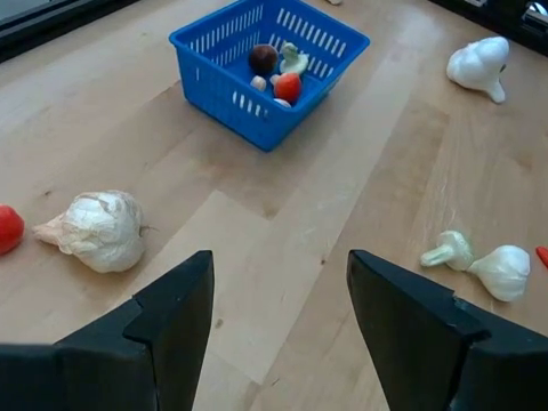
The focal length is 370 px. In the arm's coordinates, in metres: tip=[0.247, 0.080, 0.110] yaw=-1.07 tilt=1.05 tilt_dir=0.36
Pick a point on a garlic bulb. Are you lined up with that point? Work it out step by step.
Garlic bulb: at (93, 232)
Where the gripper would land if lowered vertically: (216, 378)
Offset right in the picture ≈ -0.072 m
Offset up in the picture ≈ 0.053 m
Picture right, in the arm's axes = (cos(yaw), sin(yaw)) = (cos(-1.07), sin(-1.07)) = (0.480, -0.877)
Picture up, in the arm's axes = (-sin(yaw), cos(yaw)) = (0.877, 0.480)
Move = offset right · picture right + offset up · picture up = -0.072 · (0.480, -0.877) + 0.053 · (0.877, 0.480) = (0.012, 0.089) m
Target = tip + move = (0.247, 0.080) + (0.012, 0.089) = (0.259, 0.169) m
Distance to move = √(0.012² + 0.089²) = 0.090 m
Lined up (within 0.02 m)? 0.090 ≥ 0.02, so no
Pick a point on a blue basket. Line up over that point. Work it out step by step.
Blue basket: at (215, 41)
Where the gripper would land if lowered vertically: (216, 378)
Offset right in the picture ≈ -0.024 m
Offset up in the picture ≈ 0.257 m
Picture right, in the arm's axes = (cos(yaw), sin(yaw)) = (cos(-1.07), sin(-1.07)) = (0.480, -0.877)
Picture up, in the arm's axes = (-sin(yaw), cos(yaw)) = (0.877, 0.480)
Move = offset right · picture right + offset up · picture up = -0.024 · (0.480, -0.877) + 0.257 · (0.877, 0.480) = (0.214, 0.144) m
Target = tip + move = (0.247, 0.080) + (0.214, 0.144) = (0.461, 0.224) m
Distance to move = √(0.214² + 0.144²) = 0.258 m
Lined up already (within 0.02 m)? 0.258 ≥ 0.02, so no
